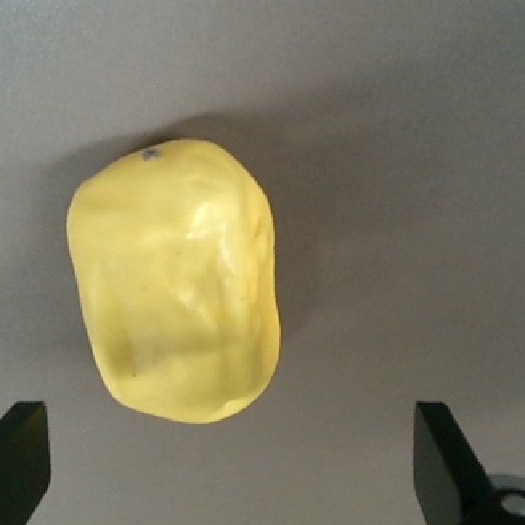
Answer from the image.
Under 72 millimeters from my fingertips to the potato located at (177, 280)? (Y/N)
Y.
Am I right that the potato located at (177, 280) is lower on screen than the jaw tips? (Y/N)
N.
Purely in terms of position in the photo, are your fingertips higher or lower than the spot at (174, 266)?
Lower.
